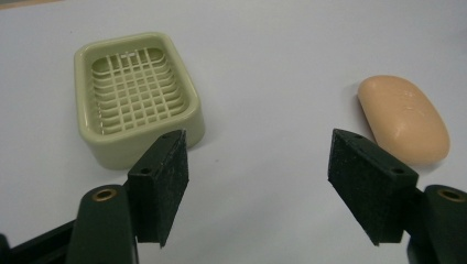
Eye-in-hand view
Question: I'd like the distance from the camera to the peach-coloured soap bar.
Answer: 181 millimeters

Question: What distance separates the pale green soap dish from the camera?
Answer: 191 millimeters

Question: The peach-coloured soap bar — how long is it?
Answer: 84 millimeters

Question: Judging from the image, how far is the pale green soap dish at <138, 102> from the peach-coloured soap bar at <405, 123>?
Answer: 209 millimeters

